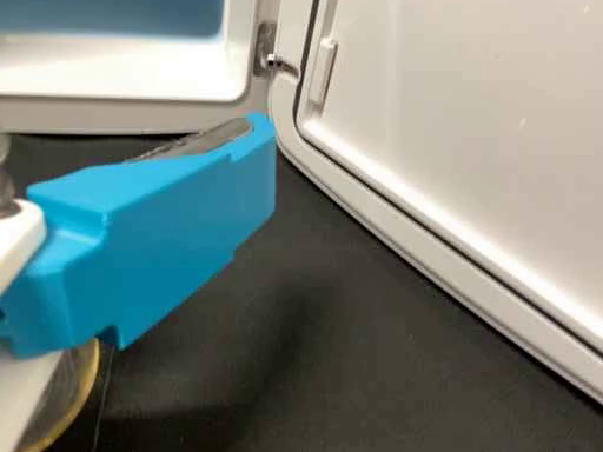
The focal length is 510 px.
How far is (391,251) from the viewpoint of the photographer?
27.9cm

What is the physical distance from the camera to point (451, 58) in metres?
0.217

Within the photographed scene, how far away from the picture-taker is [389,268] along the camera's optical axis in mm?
268

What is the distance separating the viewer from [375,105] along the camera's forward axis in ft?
0.839

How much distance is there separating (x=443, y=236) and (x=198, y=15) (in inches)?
10.84

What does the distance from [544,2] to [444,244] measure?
108mm

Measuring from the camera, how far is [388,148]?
25.8 centimetres

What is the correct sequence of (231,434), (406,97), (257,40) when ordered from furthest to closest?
(257,40) → (406,97) → (231,434)

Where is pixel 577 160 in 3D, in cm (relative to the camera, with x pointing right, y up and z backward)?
(9.9, 2.4, -19.3)

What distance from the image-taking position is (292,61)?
285mm

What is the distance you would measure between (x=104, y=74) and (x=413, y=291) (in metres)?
0.225

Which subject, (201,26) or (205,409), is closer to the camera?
(205,409)

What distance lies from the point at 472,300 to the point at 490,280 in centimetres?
1.7

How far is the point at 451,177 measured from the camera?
0.773ft

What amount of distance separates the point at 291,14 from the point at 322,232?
119mm

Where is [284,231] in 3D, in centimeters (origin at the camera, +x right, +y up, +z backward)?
(-0.9, -0.3, -27.5)

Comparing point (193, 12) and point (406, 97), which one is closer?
point (406, 97)

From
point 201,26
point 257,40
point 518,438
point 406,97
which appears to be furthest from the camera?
point 201,26

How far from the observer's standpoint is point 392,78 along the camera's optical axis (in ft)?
0.796

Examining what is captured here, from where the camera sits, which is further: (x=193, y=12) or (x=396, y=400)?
(x=193, y=12)

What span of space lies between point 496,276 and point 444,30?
0.354 ft

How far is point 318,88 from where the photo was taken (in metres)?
0.276

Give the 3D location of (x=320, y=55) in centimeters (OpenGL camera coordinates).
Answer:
(1.0, 8.9, -26.7)
